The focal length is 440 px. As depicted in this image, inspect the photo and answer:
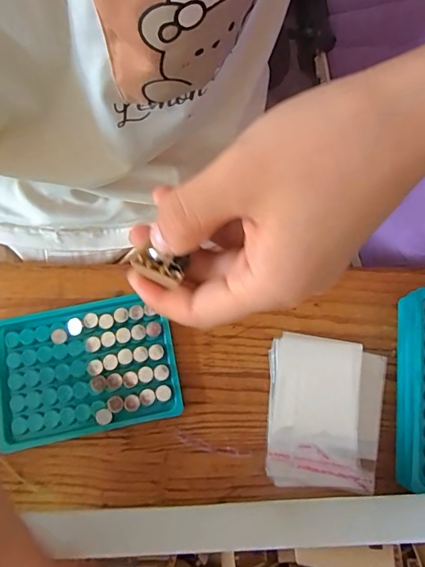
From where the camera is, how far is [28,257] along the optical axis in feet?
1.212

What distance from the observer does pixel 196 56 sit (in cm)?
20.8

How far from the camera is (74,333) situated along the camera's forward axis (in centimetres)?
33.3

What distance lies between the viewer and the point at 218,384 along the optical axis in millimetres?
333

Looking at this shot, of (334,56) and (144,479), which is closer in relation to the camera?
(144,479)

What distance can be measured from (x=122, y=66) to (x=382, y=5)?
25.3 cm

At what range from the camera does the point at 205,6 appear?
18.0 cm

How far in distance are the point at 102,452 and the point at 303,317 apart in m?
0.178

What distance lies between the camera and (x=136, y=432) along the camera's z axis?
1.073 feet

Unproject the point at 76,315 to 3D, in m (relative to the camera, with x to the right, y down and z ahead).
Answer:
(-0.104, 0.024, 0.340)

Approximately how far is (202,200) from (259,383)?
216 mm

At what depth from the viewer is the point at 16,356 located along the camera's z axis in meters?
0.335

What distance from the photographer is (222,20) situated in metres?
0.197

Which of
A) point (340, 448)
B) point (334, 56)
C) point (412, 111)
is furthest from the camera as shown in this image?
point (334, 56)

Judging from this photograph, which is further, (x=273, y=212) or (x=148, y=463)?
(x=148, y=463)

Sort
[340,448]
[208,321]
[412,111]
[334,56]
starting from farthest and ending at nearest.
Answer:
1. [334,56]
2. [340,448]
3. [208,321]
4. [412,111]

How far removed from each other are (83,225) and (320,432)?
0.241 meters

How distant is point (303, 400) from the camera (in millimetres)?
323

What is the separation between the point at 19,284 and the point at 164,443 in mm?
169

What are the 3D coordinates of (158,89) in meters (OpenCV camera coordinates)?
(-0.028, -0.101, 0.225)

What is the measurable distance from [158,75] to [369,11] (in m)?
0.260

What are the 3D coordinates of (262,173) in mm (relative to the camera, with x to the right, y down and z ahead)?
(16, -34, 133)

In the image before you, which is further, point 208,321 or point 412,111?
point 208,321
